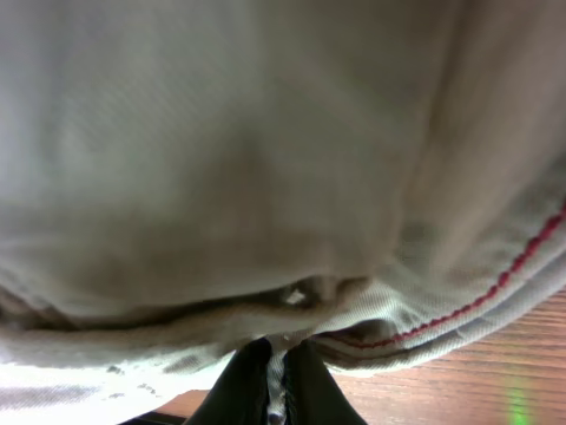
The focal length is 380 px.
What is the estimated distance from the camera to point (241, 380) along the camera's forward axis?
67 mm

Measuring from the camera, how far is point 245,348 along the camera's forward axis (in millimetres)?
81

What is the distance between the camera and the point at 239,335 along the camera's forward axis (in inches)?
4.27

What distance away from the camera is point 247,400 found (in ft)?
0.199

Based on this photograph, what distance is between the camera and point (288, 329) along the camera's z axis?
4.12 inches

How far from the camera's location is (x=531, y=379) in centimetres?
12.3

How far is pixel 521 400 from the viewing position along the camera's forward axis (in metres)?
0.135
